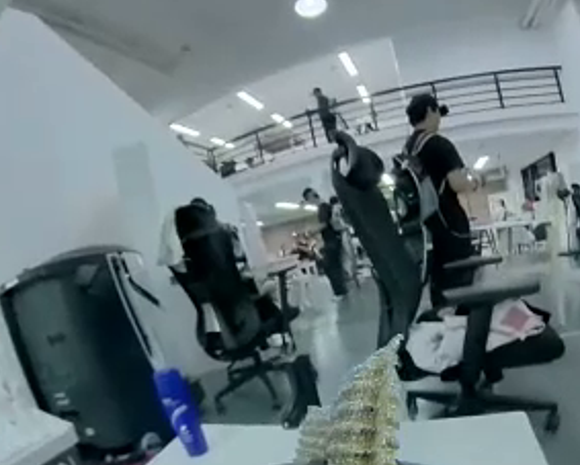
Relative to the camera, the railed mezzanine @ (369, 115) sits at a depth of 5982 mm.
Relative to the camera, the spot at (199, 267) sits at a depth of 1595 mm.
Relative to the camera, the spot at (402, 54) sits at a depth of 5541 mm.
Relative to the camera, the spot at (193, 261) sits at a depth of 1591 mm.
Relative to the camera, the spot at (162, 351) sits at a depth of 1611 mm.
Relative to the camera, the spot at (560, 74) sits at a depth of 4318 mm.
